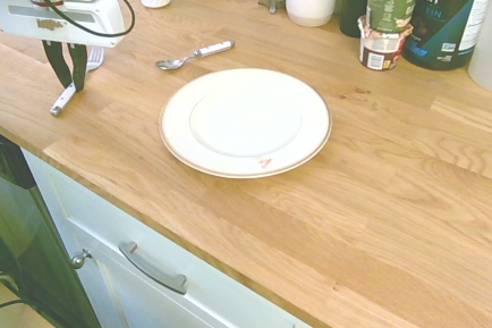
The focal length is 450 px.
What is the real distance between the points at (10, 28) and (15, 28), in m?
0.008
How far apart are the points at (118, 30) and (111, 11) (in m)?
0.03
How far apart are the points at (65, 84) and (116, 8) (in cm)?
17.5
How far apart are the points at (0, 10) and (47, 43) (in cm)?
7.9
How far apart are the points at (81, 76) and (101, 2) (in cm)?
15.1
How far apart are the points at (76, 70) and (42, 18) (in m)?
0.10
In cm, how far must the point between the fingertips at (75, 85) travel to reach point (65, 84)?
1.7
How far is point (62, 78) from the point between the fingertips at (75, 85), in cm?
2.5
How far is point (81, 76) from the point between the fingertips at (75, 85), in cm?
3.6
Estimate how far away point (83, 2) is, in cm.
63.0
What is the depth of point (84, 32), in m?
0.67
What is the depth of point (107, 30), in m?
0.65
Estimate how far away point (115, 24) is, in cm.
66.1
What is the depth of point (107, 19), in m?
0.64
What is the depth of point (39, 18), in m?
0.67
